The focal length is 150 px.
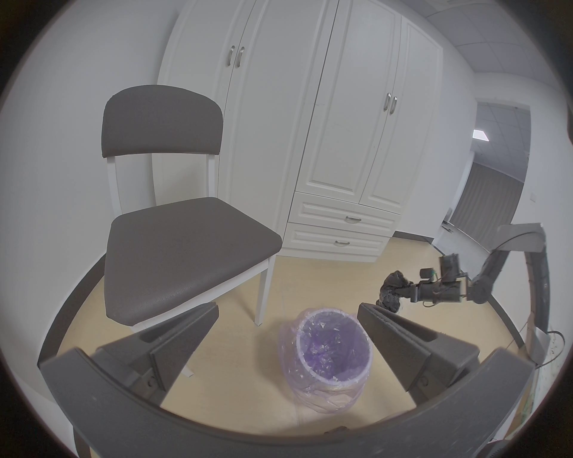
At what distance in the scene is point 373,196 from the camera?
0.858 metres

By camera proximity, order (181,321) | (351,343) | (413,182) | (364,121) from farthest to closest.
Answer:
(413,182), (364,121), (351,343), (181,321)

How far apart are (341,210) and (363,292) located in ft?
1.714

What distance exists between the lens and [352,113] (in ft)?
2.023

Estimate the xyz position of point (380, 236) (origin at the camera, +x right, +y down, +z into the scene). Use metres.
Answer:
(0.681, 0.048, 1.015)

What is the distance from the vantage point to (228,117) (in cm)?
58.6

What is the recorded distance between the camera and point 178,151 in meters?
0.399

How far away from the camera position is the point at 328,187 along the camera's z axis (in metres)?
0.807

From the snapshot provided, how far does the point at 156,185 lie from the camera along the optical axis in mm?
683

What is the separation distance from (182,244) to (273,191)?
0.577 meters

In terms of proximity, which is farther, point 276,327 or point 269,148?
point 269,148

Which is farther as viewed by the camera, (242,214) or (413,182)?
(413,182)

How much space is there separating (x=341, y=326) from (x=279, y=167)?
723mm

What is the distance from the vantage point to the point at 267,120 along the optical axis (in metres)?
0.615

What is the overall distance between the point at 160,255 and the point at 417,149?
1.280 metres

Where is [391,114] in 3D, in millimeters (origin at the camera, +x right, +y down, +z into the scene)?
(567, -622, 613)

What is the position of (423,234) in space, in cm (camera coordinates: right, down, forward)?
(203.4, 6.7, 181.4)

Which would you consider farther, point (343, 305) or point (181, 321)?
point (343, 305)

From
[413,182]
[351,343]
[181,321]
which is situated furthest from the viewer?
[413,182]

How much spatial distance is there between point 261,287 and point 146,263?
33.1cm

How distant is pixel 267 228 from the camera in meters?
0.418

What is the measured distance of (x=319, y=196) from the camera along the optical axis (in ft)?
2.708

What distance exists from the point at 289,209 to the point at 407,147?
815 millimetres
